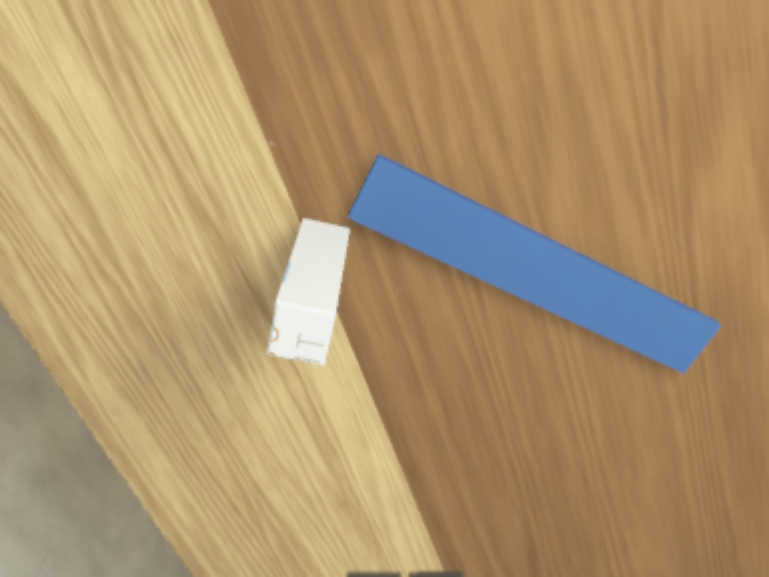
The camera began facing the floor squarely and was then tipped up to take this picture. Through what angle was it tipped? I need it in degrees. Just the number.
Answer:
26
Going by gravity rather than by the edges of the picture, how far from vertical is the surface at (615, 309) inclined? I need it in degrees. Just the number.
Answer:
90
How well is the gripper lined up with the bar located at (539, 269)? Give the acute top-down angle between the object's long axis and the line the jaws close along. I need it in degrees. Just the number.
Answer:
30
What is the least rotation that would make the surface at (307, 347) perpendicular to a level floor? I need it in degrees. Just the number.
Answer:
90
